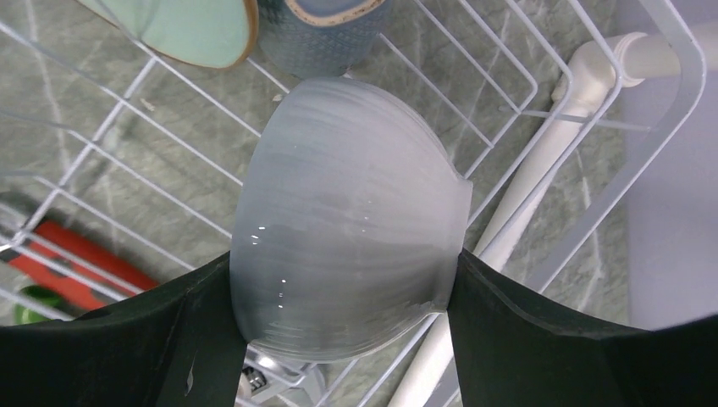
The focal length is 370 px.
In this image, the depth of pixel column 126, row 343 is roughly 6.5cm.
Comparing pixel column 223, row 256 with pixel column 19, row 263, the nearer to the camera is pixel column 223, row 256.
Looking through the camera, pixel column 197, row 261 is about 24.9cm away.
The vector from pixel column 394, row 61 to pixel column 146, row 253 has a length of 20.8cm.
The range from the camera to pixel column 146, row 253 is 24.0cm.
distance from pixel column 197, row 261 to pixel column 19, row 263 is roughly 9.5cm
The distance of pixel column 221, row 236 from pixel column 223, row 256 is about 13.9cm.
Pixel column 394, row 61 lies at roughly 24.8cm from the camera.
